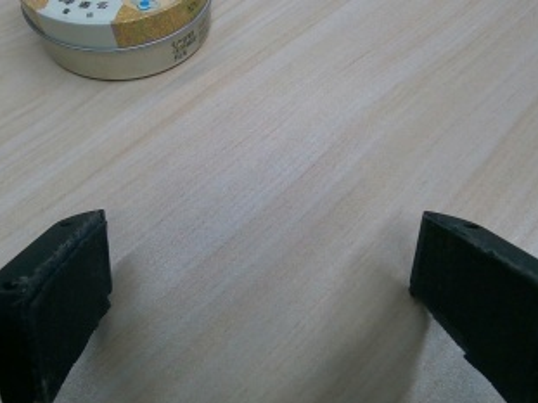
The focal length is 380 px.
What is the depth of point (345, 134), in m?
0.128
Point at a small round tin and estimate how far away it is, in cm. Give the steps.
Pixel: (115, 38)
Edge pixels: (44, 39), (204, 39)
Size in pixels = 204 - 44 = 160 px
Actual size ≈ 5.6 cm
Distance = focal length × actual size / size in pixels = 380 × 5.6 / 160 = 13.3 cm
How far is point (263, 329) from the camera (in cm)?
9.8
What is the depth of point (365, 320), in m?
0.099
